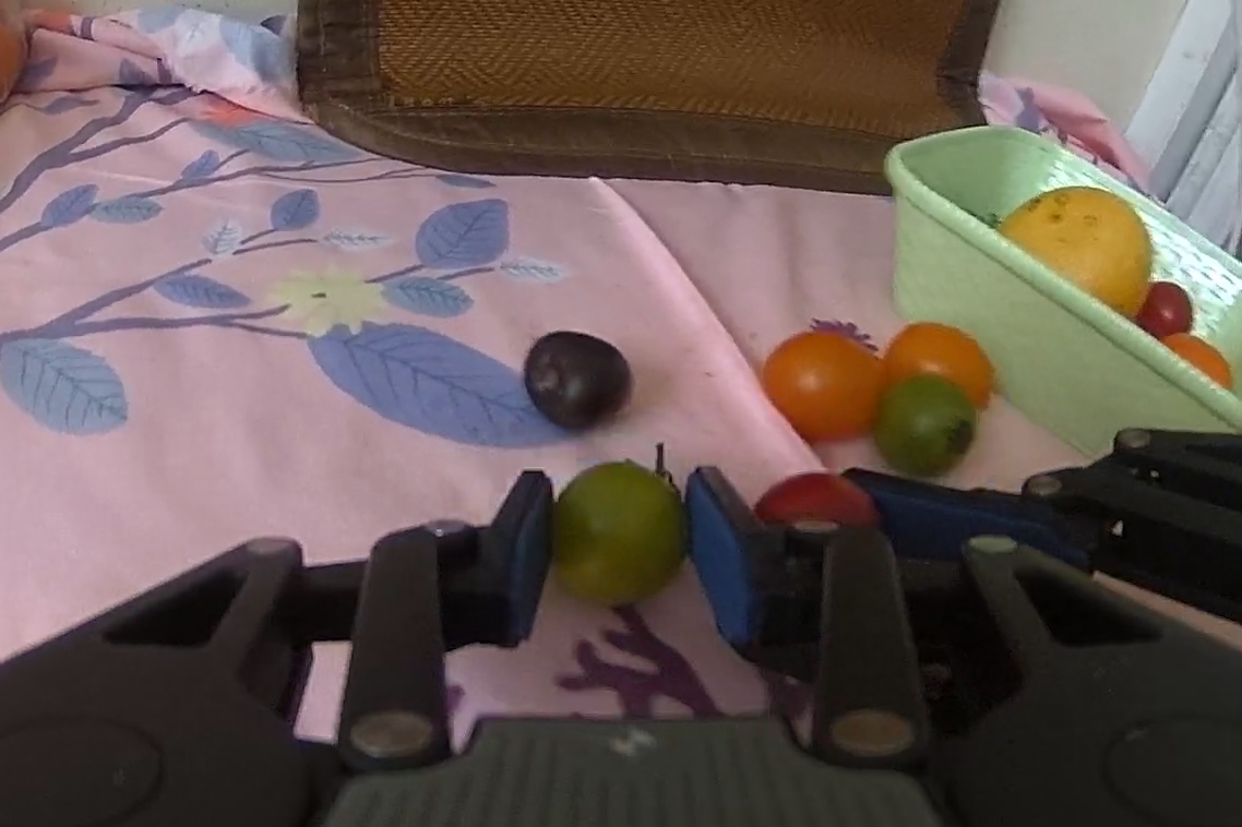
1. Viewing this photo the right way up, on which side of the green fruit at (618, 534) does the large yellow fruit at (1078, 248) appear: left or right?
Right
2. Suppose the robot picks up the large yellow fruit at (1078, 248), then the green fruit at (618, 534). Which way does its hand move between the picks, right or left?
Left
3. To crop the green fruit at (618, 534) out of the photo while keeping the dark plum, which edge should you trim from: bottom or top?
Bottom
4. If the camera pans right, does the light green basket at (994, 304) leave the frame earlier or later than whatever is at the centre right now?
Later
